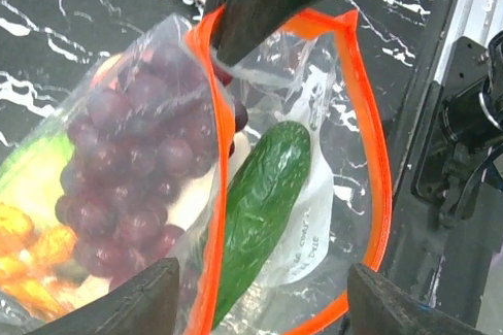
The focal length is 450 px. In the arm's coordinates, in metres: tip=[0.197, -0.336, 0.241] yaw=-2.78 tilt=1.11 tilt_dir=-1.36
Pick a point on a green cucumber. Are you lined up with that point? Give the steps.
Green cucumber: at (257, 212)
Spot straight below the gripper: (182, 294)
Gap right in the picture: about 0.024 m
Gap up in the picture: about 0.040 m
Picture right, in the arm's axes = (cos(yaw), sin(yaw)) = (cos(-2.78), sin(-2.78)) = (-0.935, -0.354)
Picture up, in the arm's axes = (-sin(yaw), cos(yaw)) = (0.354, -0.935)
Move = gap right * picture right + gap up * picture up = 0.024 * (-0.935, -0.354) + 0.040 * (0.354, -0.935) = (-0.008, -0.046) m
Target = tip + move = (0.197, -0.336) + (-0.008, -0.046) = (0.189, -0.382) m
Distance to move = sqrt((-0.008)^2 + (-0.046)^2) = 0.047 m
Lined up (within 0.02 m)? 0.047 >= 0.02, so no
